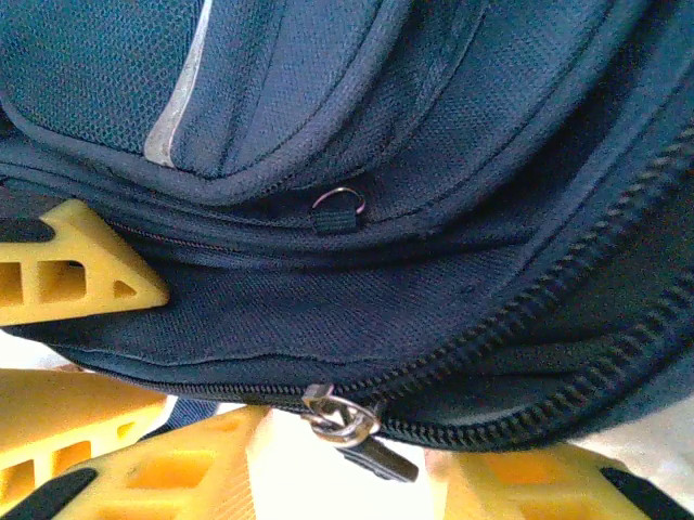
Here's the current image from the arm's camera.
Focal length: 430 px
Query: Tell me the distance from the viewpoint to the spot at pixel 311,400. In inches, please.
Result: Approximately 3 inches
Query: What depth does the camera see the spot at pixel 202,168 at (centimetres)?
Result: Approximately 9 centimetres
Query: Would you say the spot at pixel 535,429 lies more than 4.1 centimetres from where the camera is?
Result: Yep
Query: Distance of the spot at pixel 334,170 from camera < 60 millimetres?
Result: Nope
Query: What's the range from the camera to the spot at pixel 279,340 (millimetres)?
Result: Approximately 90 millimetres
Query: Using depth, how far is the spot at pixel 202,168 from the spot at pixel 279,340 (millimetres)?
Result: Approximately 42 millimetres
